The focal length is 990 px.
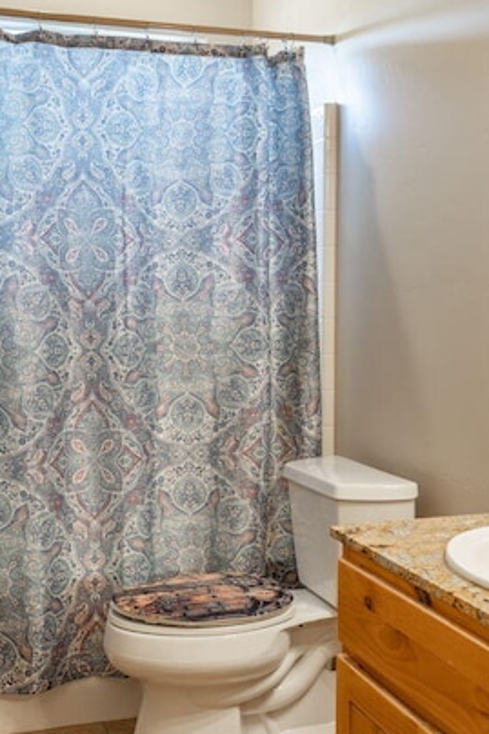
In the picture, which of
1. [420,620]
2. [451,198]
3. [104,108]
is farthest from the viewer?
[104,108]

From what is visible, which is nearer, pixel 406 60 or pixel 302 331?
pixel 406 60

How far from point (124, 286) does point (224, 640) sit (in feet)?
3.33

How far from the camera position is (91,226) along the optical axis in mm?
2786

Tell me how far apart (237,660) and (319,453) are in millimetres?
799

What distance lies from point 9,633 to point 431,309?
147 cm

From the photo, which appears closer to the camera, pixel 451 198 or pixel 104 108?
pixel 451 198

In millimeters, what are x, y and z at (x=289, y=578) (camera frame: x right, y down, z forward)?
(138, 632, 3044)

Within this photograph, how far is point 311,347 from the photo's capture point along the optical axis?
3002 millimetres

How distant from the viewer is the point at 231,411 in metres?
2.94

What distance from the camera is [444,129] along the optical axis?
2.38 m

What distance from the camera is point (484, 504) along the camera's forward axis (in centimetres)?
224

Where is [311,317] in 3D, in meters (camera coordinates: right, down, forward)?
(0.20, -0.16, 3.00)

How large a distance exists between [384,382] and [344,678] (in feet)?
3.60

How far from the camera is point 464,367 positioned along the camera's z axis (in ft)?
7.60

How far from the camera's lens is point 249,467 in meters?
2.97

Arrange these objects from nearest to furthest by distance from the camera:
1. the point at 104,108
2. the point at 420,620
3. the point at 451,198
the point at 420,620 → the point at 451,198 → the point at 104,108

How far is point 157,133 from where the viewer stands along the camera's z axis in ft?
9.31

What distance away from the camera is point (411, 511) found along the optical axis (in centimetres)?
249

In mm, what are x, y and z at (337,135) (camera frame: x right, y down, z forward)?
(282, -706, 2960)

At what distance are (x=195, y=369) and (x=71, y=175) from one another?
2.17 ft

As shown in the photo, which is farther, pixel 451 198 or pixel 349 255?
pixel 349 255

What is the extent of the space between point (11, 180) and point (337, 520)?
4.17ft
